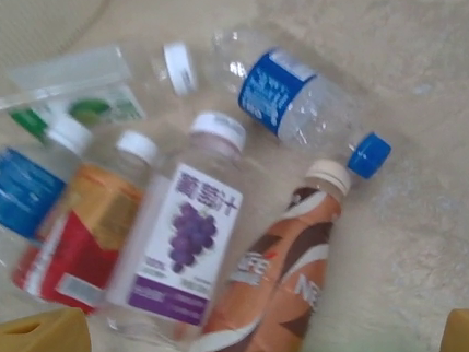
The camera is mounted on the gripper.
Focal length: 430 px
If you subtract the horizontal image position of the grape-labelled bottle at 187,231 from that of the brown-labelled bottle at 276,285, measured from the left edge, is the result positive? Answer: yes
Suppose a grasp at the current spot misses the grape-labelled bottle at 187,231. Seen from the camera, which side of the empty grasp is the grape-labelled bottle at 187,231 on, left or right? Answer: left
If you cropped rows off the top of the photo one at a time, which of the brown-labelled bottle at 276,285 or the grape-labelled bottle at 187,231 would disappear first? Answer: the grape-labelled bottle
